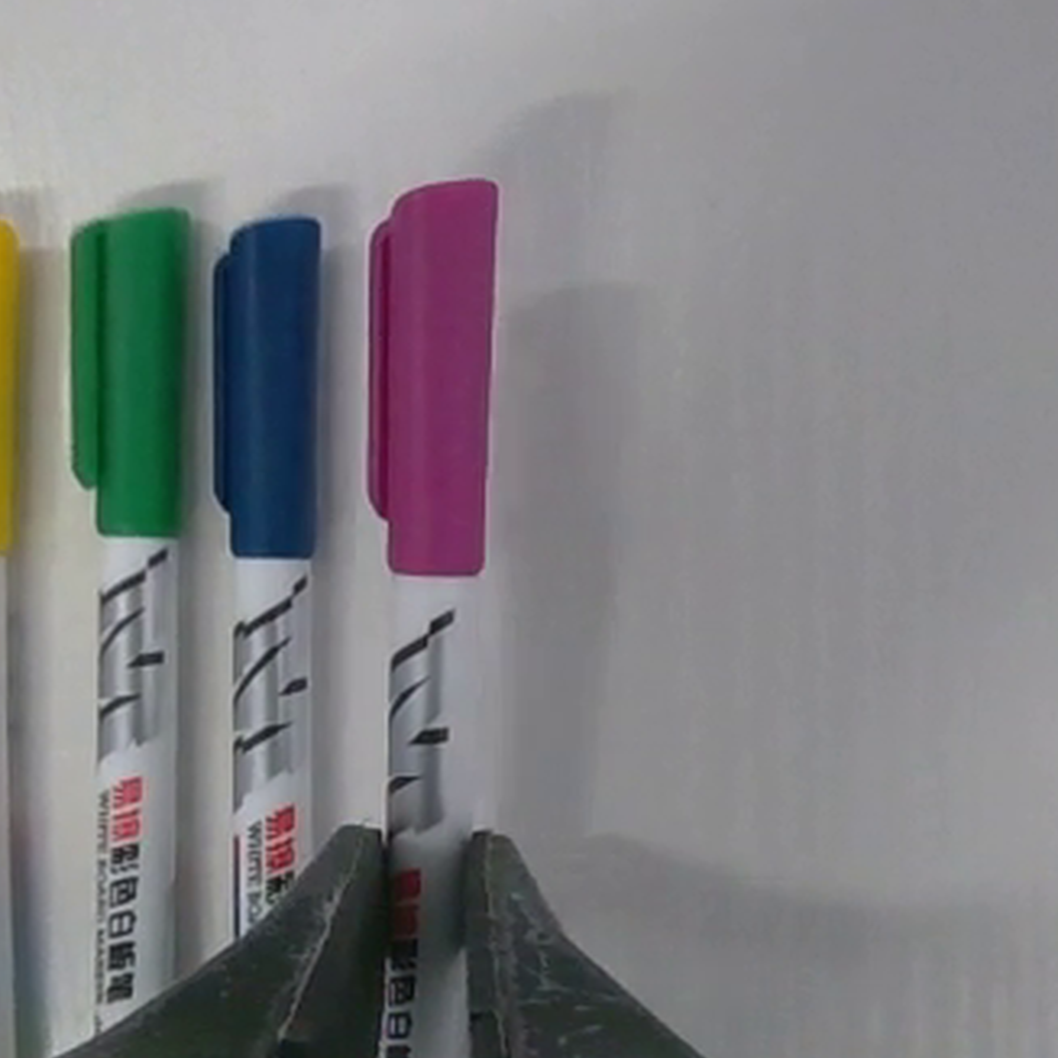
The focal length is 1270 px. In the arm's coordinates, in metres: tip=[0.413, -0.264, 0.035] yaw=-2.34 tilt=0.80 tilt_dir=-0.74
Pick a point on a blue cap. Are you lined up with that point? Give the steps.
Blue cap: at (266, 279)
Where the gripper would land if it went straight down: (499, 837)
Offset right in the image ≈ -0.027 m
Offset up in the image ≈ 0.071 m
Image right, in the arm's axes = (cos(yaw), sin(yaw)) = (cos(-2.34), sin(-2.34)) = (-0.696, -0.718)
Image up, in the arm's axes = (-sin(yaw), cos(yaw)) = (0.718, -0.696)
Move = offset right × image right + offset up × image up = -0.027 × (-0.696, -0.718) + 0.071 × (0.718, -0.696) = (0.070, -0.030) m
New position = tip + move = (0.413, -0.264) + (0.070, -0.030) = (0.483, -0.294) m
Length of the move = √(0.070² + (-0.030)²) = 0.076 m
Lined up (within 0.02 m)? 0.076 ≥ 0.02, so no
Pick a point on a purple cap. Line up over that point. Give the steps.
Purple cap: at (431, 253)
Where the gripper would land if it went straight down: (499, 837)
Offset right in the image ≈ -0.006 m
Offset up in the image ≈ 0.069 m
Image right, in the arm's axes = (cos(yaw), sin(yaw)) = (cos(-2.34), sin(-2.34)) = (-0.696, -0.718)
Image up, in the arm's axes = (-sin(yaw), cos(yaw)) = (0.718, -0.696)
Move = offset right × image right + offset up × image up = -0.006 × (-0.696, -0.718) + 0.069 × (0.718, -0.696) = (0.054, -0.044) m
New position = tip + move = (0.413, -0.264) + (0.054, -0.044) = (0.467, -0.308) m
Length of the move = √(0.054² + (-0.044)²) = 0.070 m
Lined up before the move (within 0.02 m)? 0.070 ≥ 0.02, so no
